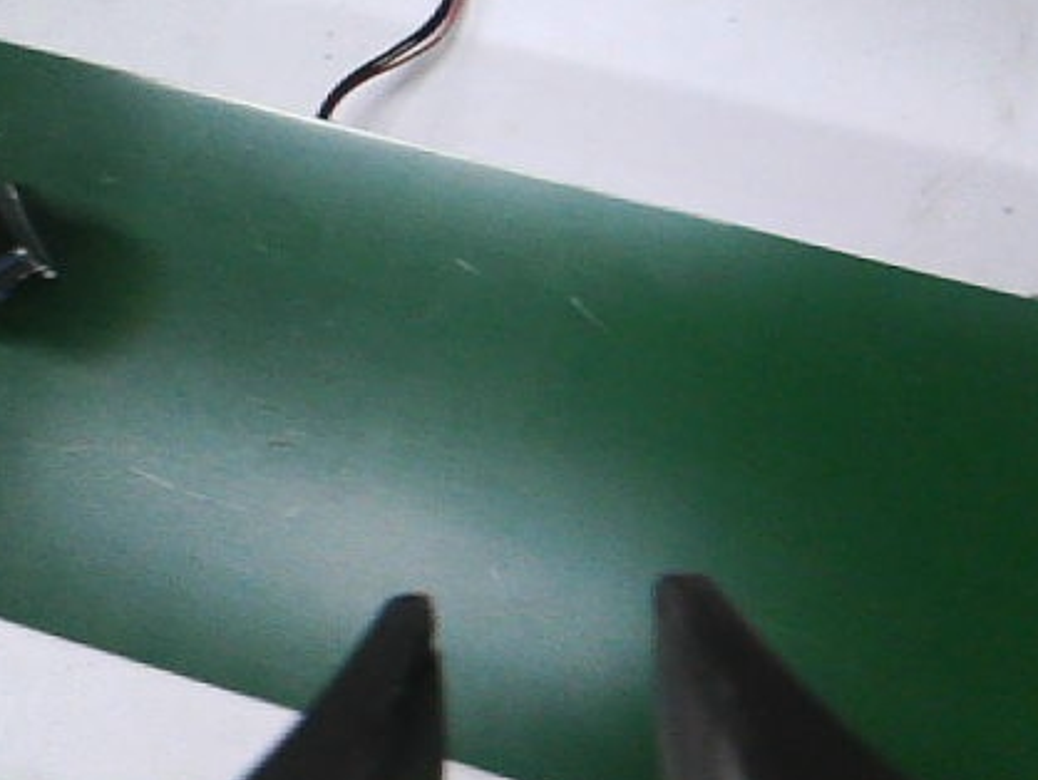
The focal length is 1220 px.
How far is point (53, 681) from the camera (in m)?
0.361
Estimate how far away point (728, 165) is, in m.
0.397
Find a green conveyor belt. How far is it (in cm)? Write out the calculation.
Position in the image: (331, 371)
Edges: (473, 762), (611, 203)
Apparent span = sqrt((611 - 473)**2 + (762 - 203)**2) = 576 px
True span ~ 14.3 cm
Distance = focal length * true span / apparent span = 1220 * 14.3 / 576 = 30.3 cm
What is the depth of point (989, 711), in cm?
28.0
